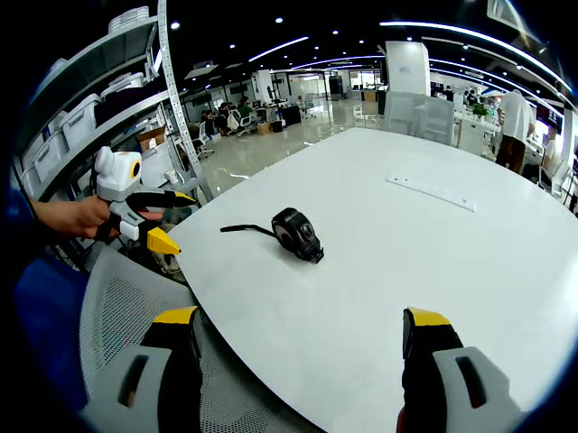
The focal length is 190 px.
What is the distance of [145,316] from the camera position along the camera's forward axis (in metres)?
0.19

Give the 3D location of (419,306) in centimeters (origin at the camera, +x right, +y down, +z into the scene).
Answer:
(19.5, 13.4, 23.7)

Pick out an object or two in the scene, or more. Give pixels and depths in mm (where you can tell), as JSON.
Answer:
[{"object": "grey mesh chair", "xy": [135, 307]}, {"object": "tape measure", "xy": [296, 233], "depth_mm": 325}]

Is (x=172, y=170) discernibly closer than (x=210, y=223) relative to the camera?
No

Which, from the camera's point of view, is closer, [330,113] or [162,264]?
[162,264]

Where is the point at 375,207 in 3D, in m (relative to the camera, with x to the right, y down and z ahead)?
(0.193, -0.036, 0.443)

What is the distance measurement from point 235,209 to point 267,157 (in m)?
2.94

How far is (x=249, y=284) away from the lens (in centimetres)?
33.5

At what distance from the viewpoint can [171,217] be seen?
1227mm

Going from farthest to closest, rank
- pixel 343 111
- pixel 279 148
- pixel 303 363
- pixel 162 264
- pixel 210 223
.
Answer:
pixel 343 111 → pixel 279 148 → pixel 162 264 → pixel 210 223 → pixel 303 363

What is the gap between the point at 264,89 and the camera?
17.246 feet

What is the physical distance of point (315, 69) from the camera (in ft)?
16.89

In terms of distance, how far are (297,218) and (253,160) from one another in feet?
10.71

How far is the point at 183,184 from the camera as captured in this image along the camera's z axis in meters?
0.96

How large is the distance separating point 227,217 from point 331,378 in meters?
0.47

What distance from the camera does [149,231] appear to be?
0.623 feet

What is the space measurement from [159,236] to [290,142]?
386.1 centimetres

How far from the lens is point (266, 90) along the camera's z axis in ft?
17.40
